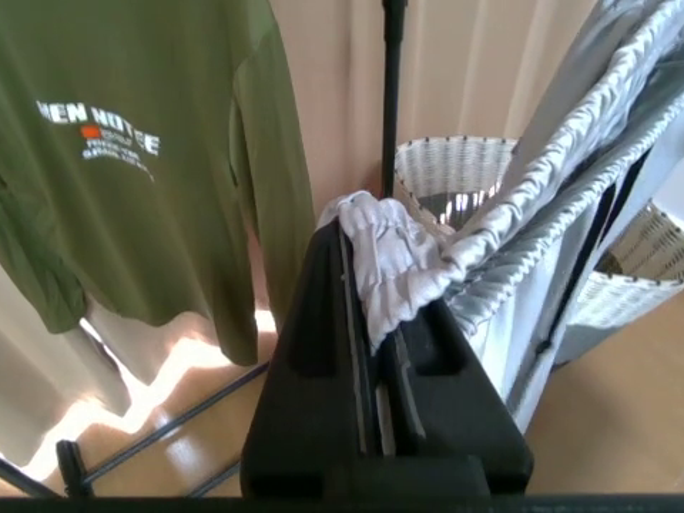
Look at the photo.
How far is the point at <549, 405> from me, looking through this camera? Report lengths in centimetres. Roughly 107.1 centimetres.
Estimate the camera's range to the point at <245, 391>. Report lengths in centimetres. Roughly 106.6 centimetres.
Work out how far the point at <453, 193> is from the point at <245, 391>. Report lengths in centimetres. Roughly 65.0 centimetres.
